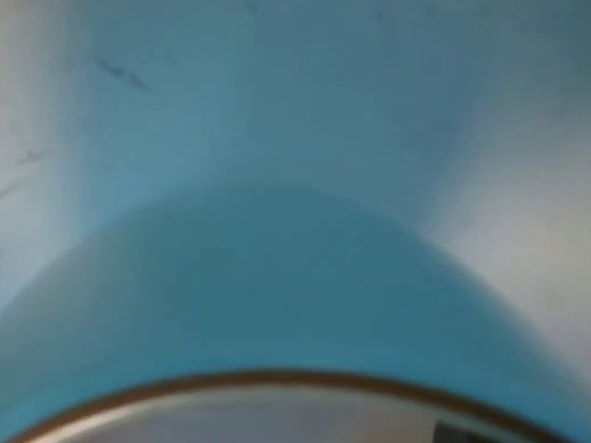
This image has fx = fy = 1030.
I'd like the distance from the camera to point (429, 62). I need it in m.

0.155

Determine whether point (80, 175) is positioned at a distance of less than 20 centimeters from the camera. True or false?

true

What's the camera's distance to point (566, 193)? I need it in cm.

16.2

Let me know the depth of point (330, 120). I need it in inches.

6.1

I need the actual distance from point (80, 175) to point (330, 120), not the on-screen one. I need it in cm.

3.8

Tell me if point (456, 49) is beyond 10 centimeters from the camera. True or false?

true

